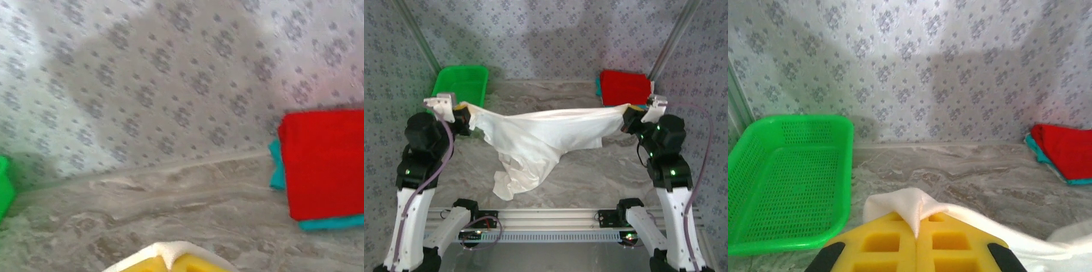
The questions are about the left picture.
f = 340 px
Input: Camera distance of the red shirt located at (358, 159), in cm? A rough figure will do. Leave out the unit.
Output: 54
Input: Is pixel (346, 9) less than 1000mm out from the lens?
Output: Yes.
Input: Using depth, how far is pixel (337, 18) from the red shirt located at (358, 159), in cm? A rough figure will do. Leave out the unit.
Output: 22
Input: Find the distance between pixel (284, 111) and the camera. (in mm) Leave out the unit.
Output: 660
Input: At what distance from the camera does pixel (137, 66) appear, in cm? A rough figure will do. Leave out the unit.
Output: 63
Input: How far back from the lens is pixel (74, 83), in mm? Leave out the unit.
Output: 665
